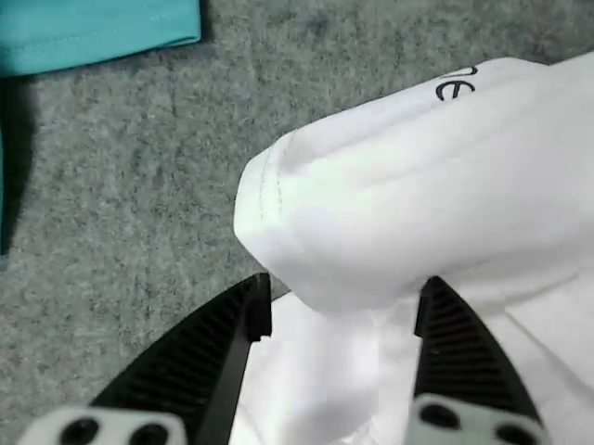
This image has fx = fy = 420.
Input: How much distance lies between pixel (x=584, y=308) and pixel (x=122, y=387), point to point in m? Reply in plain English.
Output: I get 0.148 m.
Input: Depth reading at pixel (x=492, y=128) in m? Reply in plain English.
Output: Roughly 0.129 m from the viewpoint.
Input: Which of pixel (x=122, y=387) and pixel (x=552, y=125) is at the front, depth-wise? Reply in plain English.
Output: The nearer one is pixel (x=122, y=387).
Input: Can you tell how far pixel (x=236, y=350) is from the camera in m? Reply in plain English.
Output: Estimated at 0.103 m.
